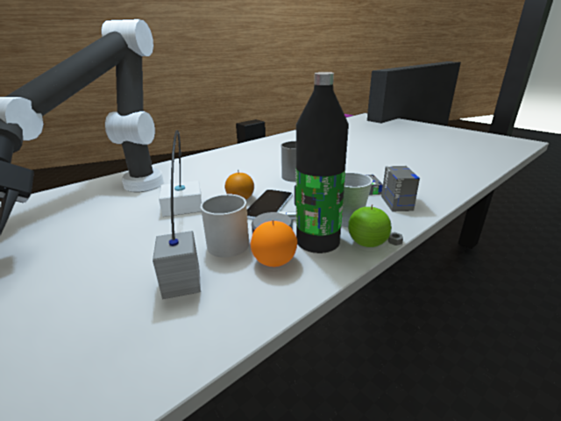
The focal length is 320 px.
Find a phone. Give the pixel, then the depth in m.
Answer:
(268, 203), 0.788 m

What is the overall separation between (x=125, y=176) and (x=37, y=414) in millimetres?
645

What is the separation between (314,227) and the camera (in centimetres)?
58.7

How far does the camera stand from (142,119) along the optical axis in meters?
0.824

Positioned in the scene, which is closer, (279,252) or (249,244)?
(279,252)

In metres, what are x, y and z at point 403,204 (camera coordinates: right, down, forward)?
(0.283, -0.013, 0.742)

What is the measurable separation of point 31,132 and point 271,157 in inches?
26.13

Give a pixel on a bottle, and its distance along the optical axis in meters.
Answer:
[321, 168], 0.533 meters

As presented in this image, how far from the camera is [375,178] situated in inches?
33.75

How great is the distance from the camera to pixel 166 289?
502mm

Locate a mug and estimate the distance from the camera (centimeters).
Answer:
[225, 226], 57.6 centimeters

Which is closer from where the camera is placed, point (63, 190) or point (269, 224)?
point (269, 224)

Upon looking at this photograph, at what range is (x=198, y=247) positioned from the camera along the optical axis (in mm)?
637

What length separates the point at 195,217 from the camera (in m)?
0.746

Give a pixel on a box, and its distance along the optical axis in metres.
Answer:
(400, 188), 0.722 metres

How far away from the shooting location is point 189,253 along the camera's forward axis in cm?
48.5

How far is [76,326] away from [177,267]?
6.33 inches

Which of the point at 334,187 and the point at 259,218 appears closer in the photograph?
the point at 334,187

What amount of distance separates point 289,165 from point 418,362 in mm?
872

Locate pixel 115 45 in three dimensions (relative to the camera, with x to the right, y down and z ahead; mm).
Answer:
(-394, -394, 770)

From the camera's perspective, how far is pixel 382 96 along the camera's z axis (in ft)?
4.862
